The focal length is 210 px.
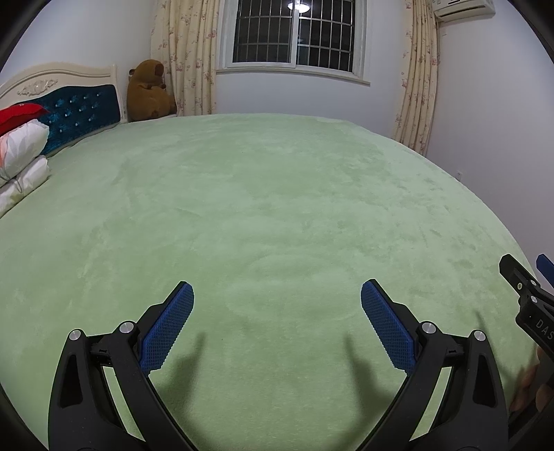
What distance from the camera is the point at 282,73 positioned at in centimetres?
174.5

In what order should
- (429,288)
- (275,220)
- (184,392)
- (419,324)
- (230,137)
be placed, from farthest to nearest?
1. (230,137)
2. (275,220)
3. (429,288)
4. (184,392)
5. (419,324)

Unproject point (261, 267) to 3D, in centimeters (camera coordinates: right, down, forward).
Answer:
(-1.4, 3.6, 18.7)

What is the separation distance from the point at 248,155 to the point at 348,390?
46.6cm

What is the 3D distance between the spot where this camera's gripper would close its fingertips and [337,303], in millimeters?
60

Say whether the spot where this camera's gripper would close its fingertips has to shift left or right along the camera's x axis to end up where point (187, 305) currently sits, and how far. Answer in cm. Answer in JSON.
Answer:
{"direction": "left", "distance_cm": 4.9}

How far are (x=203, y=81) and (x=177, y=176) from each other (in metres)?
1.935

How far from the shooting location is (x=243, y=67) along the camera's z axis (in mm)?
1707

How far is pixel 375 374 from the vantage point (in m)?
0.105

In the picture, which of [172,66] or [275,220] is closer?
[275,220]

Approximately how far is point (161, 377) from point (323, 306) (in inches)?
5.07

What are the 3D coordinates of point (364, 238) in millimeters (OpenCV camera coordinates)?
(99, 14, 228)

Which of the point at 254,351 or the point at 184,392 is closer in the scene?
the point at 184,392

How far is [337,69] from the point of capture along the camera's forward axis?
1.876 meters

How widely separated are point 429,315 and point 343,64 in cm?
264.7

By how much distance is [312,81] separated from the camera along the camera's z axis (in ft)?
5.830

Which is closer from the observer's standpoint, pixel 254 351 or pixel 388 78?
pixel 254 351

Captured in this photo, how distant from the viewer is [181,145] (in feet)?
1.845

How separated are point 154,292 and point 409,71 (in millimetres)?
2638

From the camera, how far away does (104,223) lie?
230 mm

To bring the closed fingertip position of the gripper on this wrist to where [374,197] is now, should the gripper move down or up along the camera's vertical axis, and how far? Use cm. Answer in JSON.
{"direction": "up", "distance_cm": 8.1}

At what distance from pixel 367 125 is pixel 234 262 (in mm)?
2293

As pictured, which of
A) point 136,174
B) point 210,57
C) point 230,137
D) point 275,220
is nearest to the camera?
point 275,220

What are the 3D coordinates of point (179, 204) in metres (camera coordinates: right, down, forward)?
(-0.135, -0.030, 0.273)

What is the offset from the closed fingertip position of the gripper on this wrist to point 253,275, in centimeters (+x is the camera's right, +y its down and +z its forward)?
(-1.9, 0.7, 4.7)

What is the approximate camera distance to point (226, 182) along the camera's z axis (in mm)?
338

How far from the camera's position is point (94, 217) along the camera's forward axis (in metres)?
0.242
